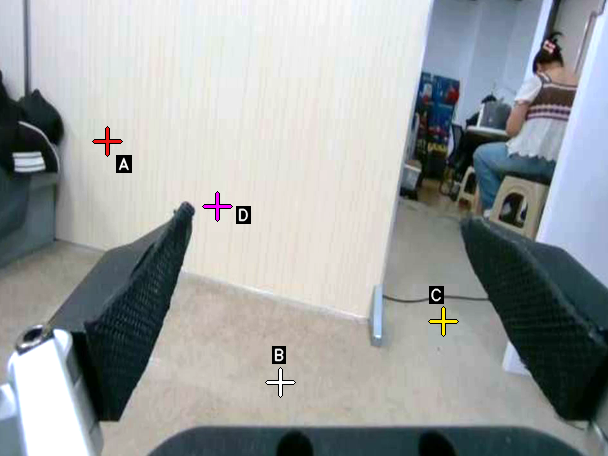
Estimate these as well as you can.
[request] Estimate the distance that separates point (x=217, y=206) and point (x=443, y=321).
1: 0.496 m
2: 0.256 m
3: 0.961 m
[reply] 3: 0.961 m
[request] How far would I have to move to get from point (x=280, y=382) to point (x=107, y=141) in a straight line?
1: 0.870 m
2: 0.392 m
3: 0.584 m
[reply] 1: 0.870 m
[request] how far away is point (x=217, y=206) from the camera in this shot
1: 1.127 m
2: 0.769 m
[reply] 1: 1.127 m
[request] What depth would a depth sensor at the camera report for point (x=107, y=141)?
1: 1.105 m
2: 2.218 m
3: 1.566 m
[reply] 1: 1.105 m
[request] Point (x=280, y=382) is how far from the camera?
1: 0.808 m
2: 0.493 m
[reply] 1: 0.808 m
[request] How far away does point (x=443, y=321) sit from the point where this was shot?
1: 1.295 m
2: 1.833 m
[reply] 1: 1.295 m
